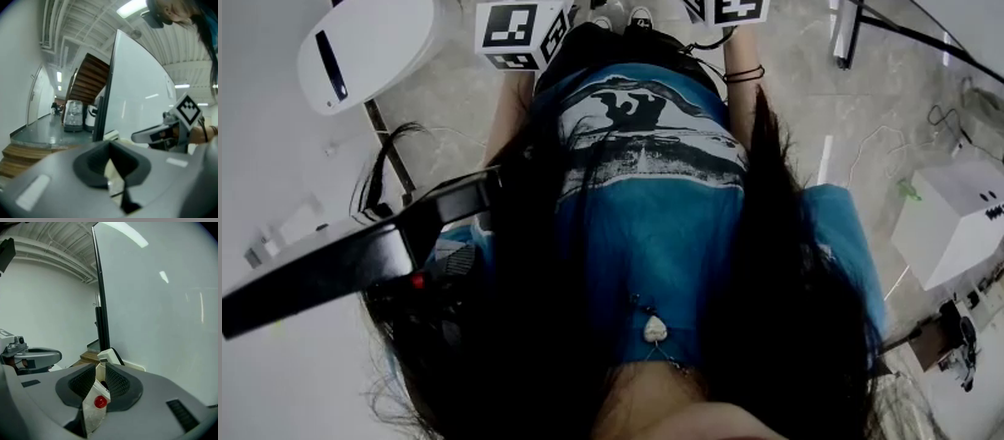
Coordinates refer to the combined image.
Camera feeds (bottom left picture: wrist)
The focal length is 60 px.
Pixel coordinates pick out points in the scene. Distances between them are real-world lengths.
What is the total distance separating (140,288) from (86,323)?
2047 mm

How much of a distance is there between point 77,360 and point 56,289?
1979mm

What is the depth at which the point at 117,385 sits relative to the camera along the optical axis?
2.83 inches

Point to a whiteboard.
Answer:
(168,307)

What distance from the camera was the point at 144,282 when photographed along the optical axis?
4.49 inches

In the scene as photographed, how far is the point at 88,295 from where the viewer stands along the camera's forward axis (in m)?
2.05

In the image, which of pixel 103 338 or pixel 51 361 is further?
pixel 103 338

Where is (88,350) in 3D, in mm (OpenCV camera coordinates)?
(-663, 622, 1971)

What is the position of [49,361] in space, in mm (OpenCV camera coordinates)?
(-117, 63, 88)

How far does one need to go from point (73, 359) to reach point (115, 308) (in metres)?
1.85

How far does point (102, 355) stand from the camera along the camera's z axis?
160 mm

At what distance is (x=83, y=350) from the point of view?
1838 mm

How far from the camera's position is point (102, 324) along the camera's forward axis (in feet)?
0.66

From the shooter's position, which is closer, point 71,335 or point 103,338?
point 103,338

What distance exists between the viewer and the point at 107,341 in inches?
8.11

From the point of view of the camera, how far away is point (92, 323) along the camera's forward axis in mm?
2249

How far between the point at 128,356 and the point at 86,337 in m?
1.97

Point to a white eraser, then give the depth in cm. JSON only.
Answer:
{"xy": [108, 355], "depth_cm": 14.5}

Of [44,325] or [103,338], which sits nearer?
[103,338]

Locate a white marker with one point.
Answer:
(99, 397)
